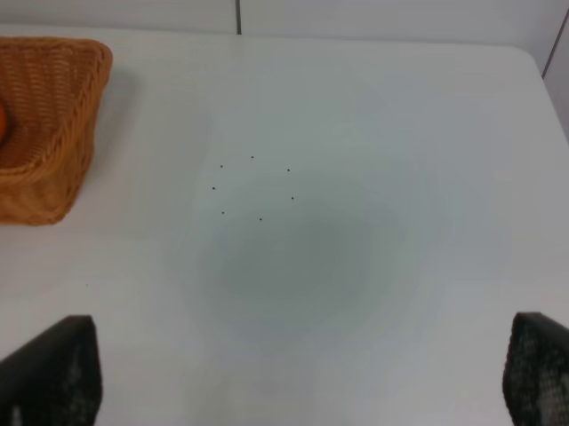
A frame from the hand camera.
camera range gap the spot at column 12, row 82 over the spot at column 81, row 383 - 17.6 inches
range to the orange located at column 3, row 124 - 21.5 inches
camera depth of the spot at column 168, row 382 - 15.4 inches
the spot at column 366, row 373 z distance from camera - 15.6 inches
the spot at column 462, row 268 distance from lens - 18.0 inches
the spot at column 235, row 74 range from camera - 25.3 inches
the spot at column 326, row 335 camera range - 16.4 inches
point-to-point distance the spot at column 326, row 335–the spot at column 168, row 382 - 4.8 inches
